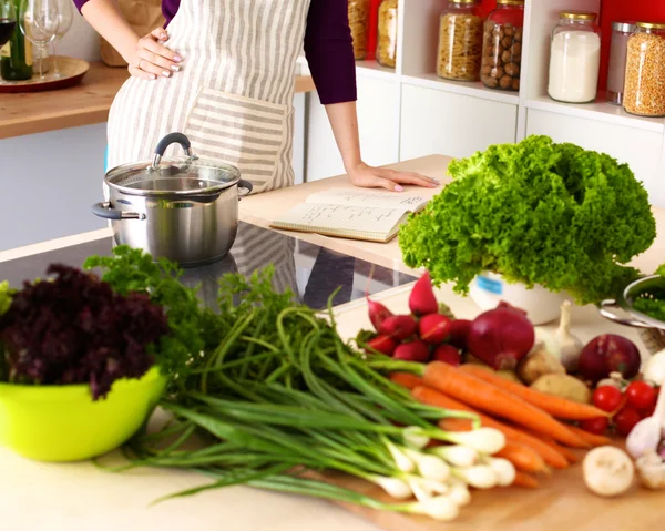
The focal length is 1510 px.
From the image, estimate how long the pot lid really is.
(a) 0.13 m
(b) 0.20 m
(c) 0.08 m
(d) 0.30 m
b
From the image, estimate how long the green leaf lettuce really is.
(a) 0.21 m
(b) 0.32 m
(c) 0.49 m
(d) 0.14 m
b
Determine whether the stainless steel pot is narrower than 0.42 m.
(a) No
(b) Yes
b
